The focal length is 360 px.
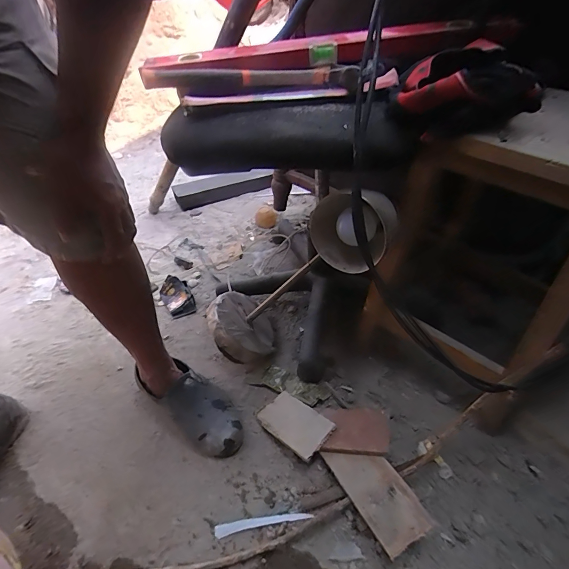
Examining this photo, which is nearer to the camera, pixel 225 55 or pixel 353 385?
pixel 225 55

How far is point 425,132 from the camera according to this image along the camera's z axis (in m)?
0.450

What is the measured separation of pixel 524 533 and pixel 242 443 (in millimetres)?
455

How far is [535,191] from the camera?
1.436 feet

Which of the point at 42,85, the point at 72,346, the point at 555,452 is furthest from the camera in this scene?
the point at 72,346

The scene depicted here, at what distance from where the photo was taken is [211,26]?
1.972 metres

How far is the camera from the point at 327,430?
0.628m

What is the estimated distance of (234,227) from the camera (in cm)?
119.2

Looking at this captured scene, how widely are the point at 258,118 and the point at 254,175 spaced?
88.0cm

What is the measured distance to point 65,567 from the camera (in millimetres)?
536

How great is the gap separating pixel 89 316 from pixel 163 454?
1.461 feet

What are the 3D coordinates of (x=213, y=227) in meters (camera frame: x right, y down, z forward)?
(-0.234, -0.190, 1.201)

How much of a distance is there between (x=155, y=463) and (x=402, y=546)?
420 millimetres

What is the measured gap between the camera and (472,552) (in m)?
0.516

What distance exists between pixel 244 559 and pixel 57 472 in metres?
0.360

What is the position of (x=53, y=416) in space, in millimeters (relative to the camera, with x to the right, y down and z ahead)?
(-457, 261, 720)

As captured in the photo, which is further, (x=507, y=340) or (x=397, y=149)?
(x=507, y=340)

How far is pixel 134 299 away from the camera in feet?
2.019

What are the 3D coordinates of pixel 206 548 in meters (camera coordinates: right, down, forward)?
(-0.118, 0.400, 0.550)

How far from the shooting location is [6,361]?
84.0 centimetres

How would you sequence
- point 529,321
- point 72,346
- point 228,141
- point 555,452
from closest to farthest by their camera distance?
point 228,141, point 555,452, point 529,321, point 72,346

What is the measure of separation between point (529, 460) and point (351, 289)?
48.5 cm

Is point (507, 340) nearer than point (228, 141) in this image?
No
